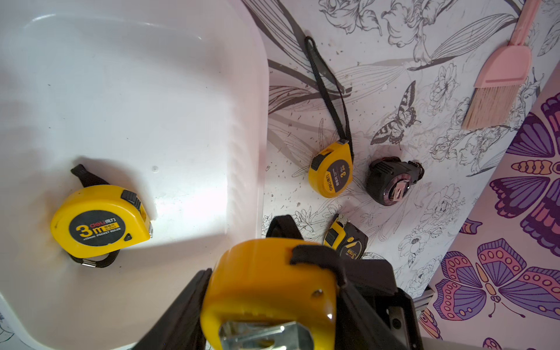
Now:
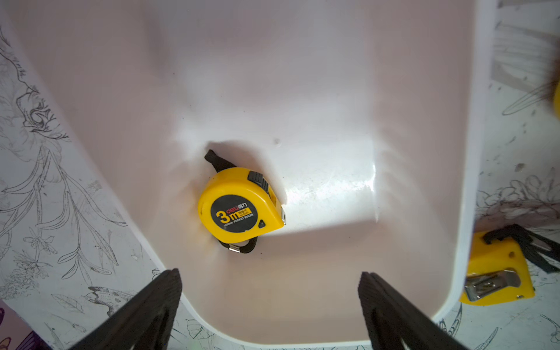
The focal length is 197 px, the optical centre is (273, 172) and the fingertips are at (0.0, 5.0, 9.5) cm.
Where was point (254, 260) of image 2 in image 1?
[109, 275]
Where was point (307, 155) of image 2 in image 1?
[180, 182]
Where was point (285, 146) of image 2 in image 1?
[162, 173]
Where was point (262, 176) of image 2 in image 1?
[135, 195]
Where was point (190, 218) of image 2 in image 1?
[38, 231]
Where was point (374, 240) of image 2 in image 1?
[222, 248]
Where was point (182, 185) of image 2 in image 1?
[34, 195]
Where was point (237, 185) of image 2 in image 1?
[108, 201]
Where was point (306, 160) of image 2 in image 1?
[179, 186]
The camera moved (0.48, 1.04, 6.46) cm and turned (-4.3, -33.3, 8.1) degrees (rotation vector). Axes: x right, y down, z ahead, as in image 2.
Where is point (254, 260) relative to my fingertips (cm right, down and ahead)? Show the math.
In image 1: (109, 275)
Lens distortion: small, but non-square pixels can throw off triangulation
Depth by eye: about 17.9 cm
Right of the camera: about -1.8 cm
Down from the camera: about 7.6 cm
Offset = (right, down, depth) - fingertips = (-1.8, 7.6, 17.9) - (0.0, 5.0, 9.5) = (-1.8, 2.6, 8.4) cm
Between the fingers? no
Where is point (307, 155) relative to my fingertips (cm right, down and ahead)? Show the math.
In image 1: (180, 182)
Lens distortion: small, but non-square pixels can throw off triangulation
Depth by eye: about 14.7 cm
Right of the camera = (x - centre x) * depth / focal length = (307 - 273) * 14.7 / 197 = 2.5 cm
Down from the camera = (y - centre y) * depth / focal length = (155 - 172) * 14.7 / 197 = -1.3 cm
Offset = (right, down, depth) - fingertips = (2.5, -1.3, 14.7) - (0.0, 5.0, 9.5) = (2.5, -6.3, 5.2) cm
Between the fingers? no
